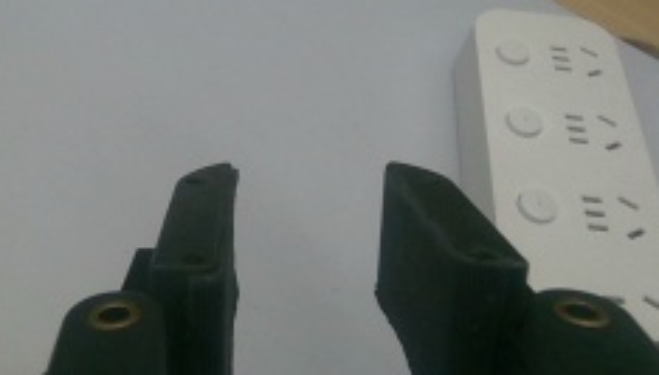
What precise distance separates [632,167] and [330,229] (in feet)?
0.402

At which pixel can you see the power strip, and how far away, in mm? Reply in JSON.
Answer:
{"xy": [575, 156], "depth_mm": 263}

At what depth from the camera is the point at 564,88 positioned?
283mm

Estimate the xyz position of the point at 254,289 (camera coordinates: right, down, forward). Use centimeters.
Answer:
(-3.0, 4.0, 24.1)

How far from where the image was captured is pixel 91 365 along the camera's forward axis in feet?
0.196

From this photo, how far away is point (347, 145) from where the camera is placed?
0.945 feet

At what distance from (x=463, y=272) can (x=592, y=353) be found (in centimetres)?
1.6

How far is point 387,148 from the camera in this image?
29.0 cm

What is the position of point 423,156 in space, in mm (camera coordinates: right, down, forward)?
(42, -14, 290)

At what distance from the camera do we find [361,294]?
0.247 metres

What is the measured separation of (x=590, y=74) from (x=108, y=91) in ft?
0.730

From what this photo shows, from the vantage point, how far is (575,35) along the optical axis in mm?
305

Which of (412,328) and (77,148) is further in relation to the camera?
(77,148)

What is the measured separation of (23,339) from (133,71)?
0.141 m

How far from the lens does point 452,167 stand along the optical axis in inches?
11.33

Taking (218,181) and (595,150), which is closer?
(218,181)

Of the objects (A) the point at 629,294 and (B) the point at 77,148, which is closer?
(A) the point at 629,294

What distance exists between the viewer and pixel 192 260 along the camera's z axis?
0.244ft
